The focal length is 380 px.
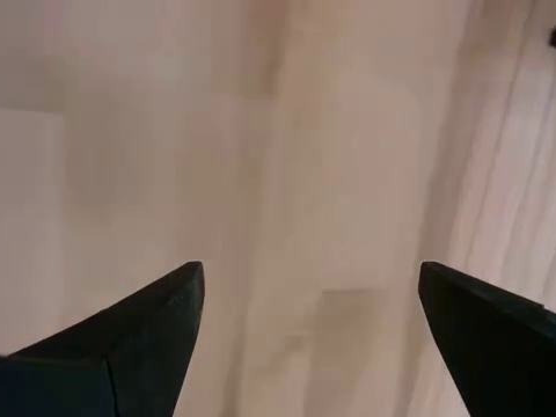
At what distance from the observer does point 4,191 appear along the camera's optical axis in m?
0.157

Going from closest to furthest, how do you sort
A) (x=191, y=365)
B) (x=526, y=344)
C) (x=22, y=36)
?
(x=526, y=344), (x=22, y=36), (x=191, y=365)

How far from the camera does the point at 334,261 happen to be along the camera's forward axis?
225mm

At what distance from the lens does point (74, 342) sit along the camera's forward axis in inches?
2.41

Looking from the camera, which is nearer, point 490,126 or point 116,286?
point 116,286

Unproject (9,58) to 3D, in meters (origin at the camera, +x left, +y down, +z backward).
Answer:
(0.105, -0.059, -0.147)

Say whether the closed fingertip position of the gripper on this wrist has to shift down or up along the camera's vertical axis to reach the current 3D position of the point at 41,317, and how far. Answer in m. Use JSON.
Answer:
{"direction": "down", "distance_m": 0.032}

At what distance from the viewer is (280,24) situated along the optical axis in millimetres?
181

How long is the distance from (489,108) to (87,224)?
9.63 inches

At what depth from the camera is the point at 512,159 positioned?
0.843ft

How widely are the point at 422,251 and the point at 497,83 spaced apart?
0.388ft

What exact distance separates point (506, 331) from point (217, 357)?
0.173 m

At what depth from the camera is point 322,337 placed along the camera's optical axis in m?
0.235

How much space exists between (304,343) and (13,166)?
0.586 feet

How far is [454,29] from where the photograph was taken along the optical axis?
216 mm

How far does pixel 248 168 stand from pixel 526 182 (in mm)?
210

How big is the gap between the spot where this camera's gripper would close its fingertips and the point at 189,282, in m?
0.038

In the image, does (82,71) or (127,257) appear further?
(127,257)

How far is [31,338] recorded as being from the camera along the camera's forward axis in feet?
0.571

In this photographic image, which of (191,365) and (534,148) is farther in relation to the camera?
(534,148)

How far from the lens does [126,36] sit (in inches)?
6.28

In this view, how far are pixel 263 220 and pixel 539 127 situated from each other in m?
0.209

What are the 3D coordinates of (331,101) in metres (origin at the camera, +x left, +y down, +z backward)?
(-0.029, -0.057, -0.200)

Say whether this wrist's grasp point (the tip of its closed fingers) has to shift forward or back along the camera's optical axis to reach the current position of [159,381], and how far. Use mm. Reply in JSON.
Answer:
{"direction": "back", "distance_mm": 33}

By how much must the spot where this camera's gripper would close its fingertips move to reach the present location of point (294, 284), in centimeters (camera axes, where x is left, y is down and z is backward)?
(0.2, 2.5, -10.9)

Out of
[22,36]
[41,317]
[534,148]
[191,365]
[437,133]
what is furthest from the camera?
[534,148]

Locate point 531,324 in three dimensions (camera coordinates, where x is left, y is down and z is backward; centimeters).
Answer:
(-4.6, 2.1, -6.6)
